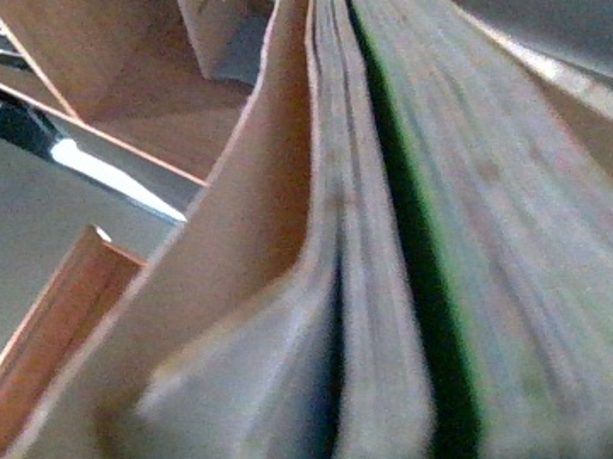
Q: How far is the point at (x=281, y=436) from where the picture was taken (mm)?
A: around 63 millimetres
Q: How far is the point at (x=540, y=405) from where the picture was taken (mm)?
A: around 57 millimetres
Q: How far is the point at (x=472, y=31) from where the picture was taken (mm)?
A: around 87 millimetres
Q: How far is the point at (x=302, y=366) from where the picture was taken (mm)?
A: around 63 millimetres
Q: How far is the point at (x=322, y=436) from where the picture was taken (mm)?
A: around 66 millimetres
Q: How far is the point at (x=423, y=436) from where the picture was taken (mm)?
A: around 61 millimetres
